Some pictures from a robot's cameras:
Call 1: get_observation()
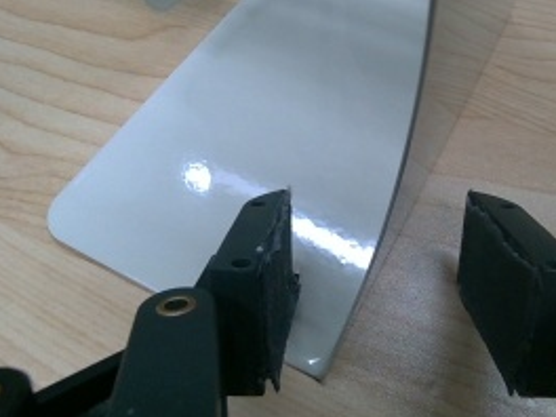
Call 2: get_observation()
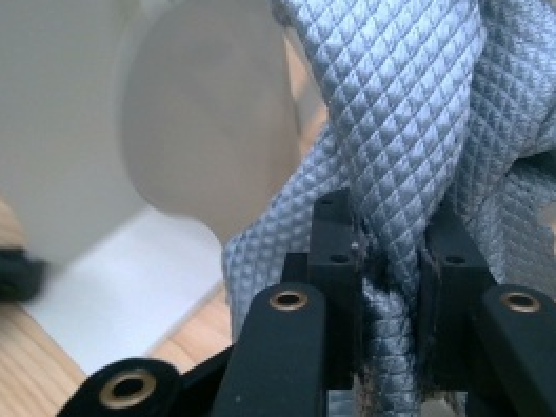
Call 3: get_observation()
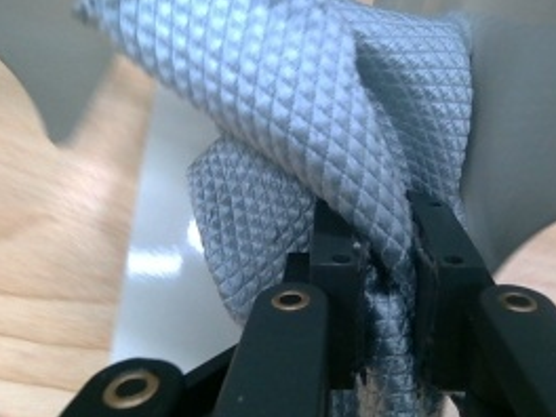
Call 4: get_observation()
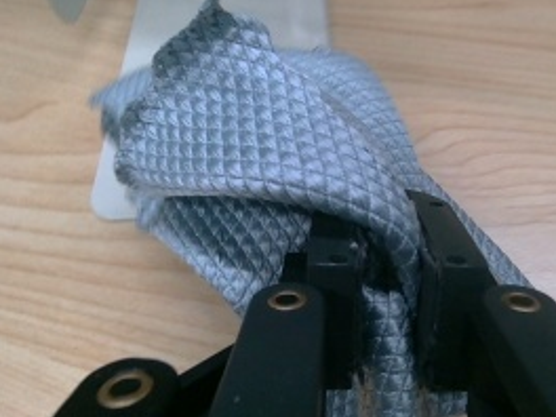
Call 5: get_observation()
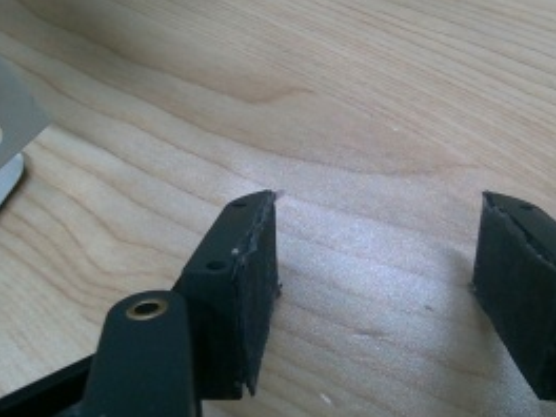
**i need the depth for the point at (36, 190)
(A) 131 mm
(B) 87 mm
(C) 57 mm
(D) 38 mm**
A

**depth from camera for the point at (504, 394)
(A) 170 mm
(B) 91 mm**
B

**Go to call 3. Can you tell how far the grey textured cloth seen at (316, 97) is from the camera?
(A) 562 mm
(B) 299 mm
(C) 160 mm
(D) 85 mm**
D

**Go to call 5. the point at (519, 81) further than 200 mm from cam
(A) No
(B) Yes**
A

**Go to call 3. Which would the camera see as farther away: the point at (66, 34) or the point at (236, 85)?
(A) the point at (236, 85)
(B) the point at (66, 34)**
B

